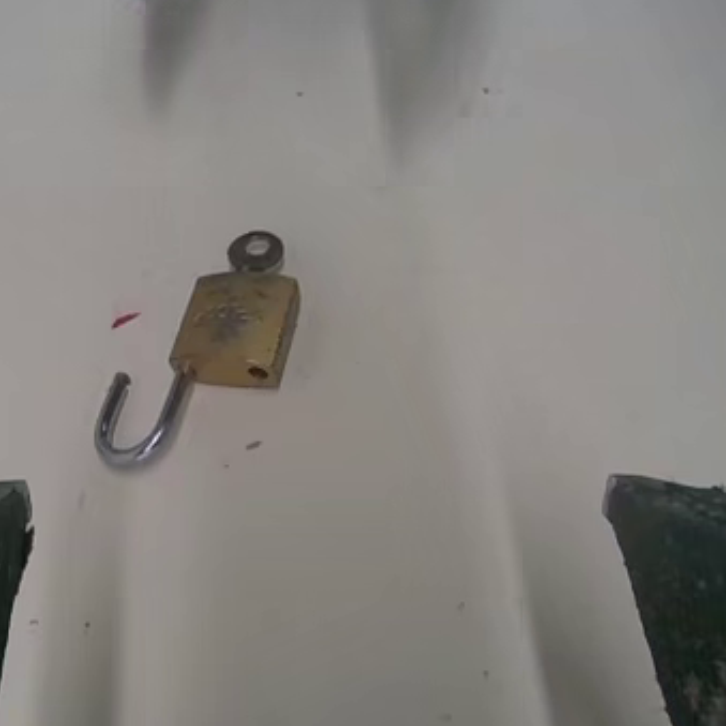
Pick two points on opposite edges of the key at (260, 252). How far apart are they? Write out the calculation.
True span: about 1.3 cm
Edge pixels: (228, 252), (283, 252)
Span in the image = 283 - 228 = 55 px
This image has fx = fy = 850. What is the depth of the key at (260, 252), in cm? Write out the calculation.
Distance = focal length * true span / span in the image = 850 * 1.3 / 55 = 20.1 cm
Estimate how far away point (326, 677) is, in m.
0.143
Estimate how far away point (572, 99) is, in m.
0.192
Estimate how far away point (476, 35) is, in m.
0.209
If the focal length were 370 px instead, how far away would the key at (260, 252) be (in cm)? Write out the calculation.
Distance = focal length * true span / span in the image = 370 * 1.3 / 55 = 8.7 cm
